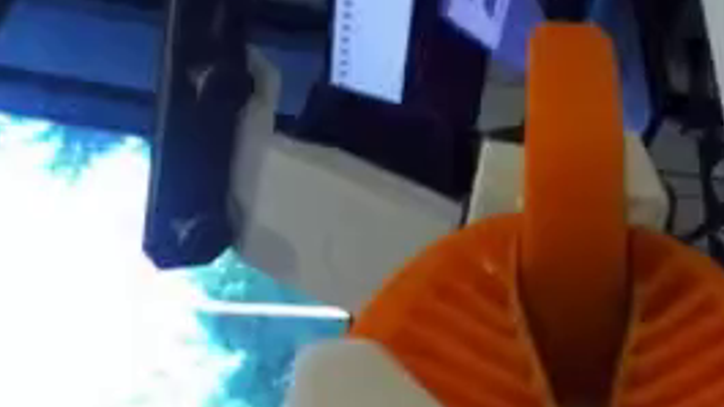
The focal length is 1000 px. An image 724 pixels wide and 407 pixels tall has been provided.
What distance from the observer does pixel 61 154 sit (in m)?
3.48

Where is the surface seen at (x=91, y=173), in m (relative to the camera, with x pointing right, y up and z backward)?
(-0.841, 0.096, -3.450)

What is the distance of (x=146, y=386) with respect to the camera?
3051 millimetres

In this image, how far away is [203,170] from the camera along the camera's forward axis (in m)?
0.39

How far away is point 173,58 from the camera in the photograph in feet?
1.23

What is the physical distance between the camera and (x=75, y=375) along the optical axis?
3.05 metres

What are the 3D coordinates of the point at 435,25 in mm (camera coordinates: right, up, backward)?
(163, 389, -2202)

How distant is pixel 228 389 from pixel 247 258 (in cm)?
274.2

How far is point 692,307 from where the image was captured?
16.5 cm

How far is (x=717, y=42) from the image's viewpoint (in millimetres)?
728

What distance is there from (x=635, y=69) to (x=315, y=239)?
689mm

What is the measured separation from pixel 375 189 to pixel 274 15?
11.645 feet

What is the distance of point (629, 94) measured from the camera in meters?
1.02

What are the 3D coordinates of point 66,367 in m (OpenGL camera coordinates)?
(-0.811, -0.465, -3.057)

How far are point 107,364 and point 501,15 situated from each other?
212.9cm

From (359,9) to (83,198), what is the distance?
1.51m

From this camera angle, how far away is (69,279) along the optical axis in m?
3.23
